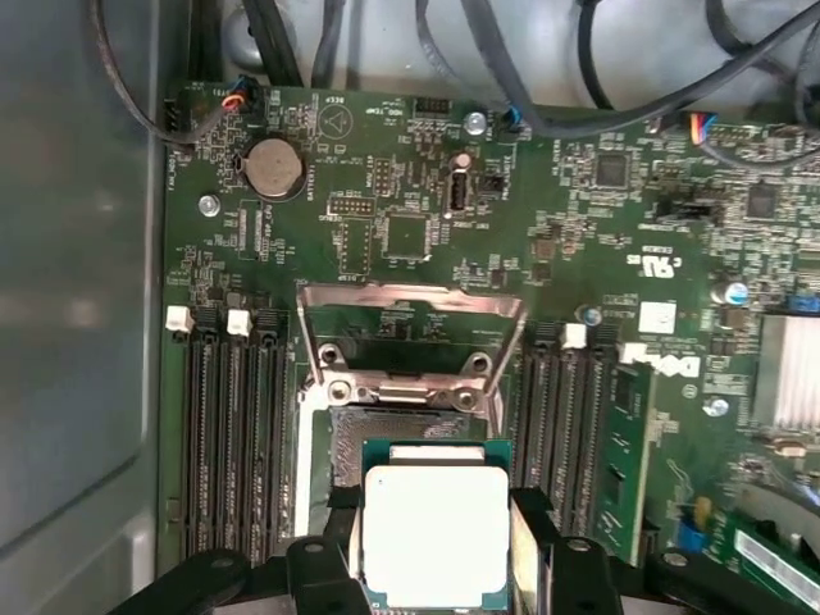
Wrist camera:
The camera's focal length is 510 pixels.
Left or right: in which direction does the chip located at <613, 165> need to move to be horizontally centred, with the camera kept still? Left
Is a finger opening of 3 cm wide enough for the chip? (Y/N) Y
If the chip located at <613, 165> marks the destination, how far should the green motherboard located at <624, 236> travel left/right, up/down and forward/back as the camera sees it? 0.5 cm to the left, then 2.6 cm up, then 0.2 cm back
